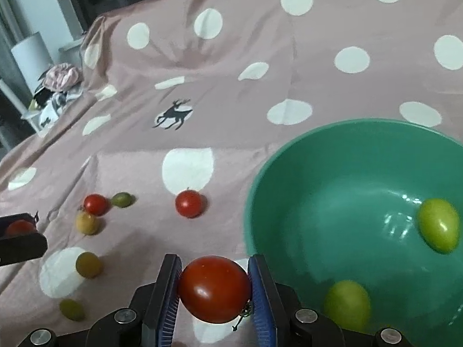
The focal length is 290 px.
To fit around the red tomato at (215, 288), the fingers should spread 3 centimeters.
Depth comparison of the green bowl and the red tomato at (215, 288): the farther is the green bowl.
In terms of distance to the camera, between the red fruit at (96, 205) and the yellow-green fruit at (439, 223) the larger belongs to the red fruit.
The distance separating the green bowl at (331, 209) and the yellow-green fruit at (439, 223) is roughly 10 centimeters.
